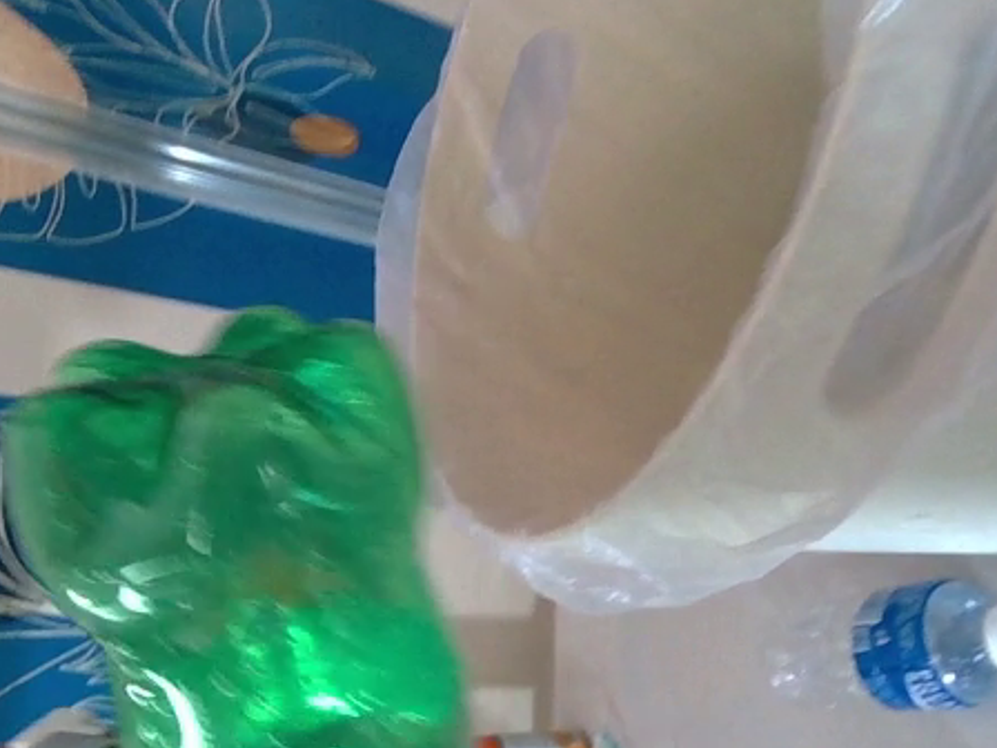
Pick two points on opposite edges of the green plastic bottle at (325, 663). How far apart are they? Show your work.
True size ≈ 5.3 cm
Endpoints: (117, 708), (447, 637)
Size in pixels = √((447 - 117)² + (708 - 637)²) = 338 px
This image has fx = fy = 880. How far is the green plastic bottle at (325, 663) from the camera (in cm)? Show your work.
Distance from the camera = focal length × true size / size in pixels = 880 × 5.3 / 338 = 13.8 cm
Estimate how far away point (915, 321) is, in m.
0.195
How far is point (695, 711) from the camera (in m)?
0.651
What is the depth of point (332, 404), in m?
0.133
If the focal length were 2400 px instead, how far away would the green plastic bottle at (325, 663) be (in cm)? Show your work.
Distance from the camera = focal length × true size / size in pixels = 2400 × 5.3 / 338 = 37.6 cm
